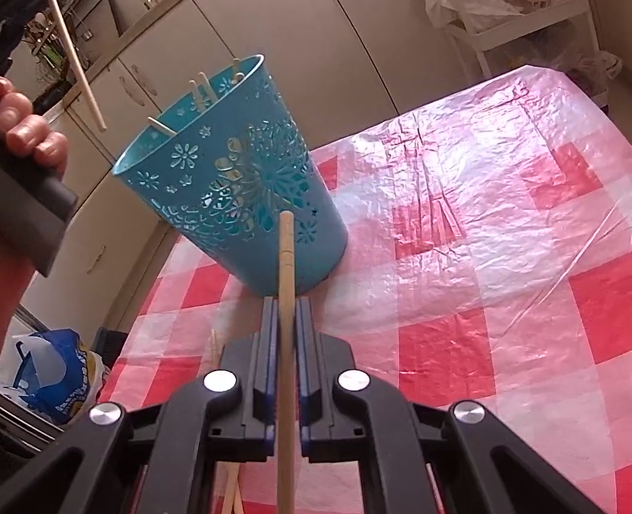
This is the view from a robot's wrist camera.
At what distance from the camera does pixel (x=583, y=330) appear?
around 15.6 cm
Nearer to camera: pixel (x=375, y=228), or pixel (x=299, y=26)?
pixel (x=375, y=228)
Tell me the distance between the camera and pixel (x=509, y=121).
around 28.5 cm
Say how far pixel (x=299, y=26) is from pixel (x=509, y=121).
around 86.0 cm
Please report the distance between the lens and pixel (x=367, y=90).
around 105.0 cm
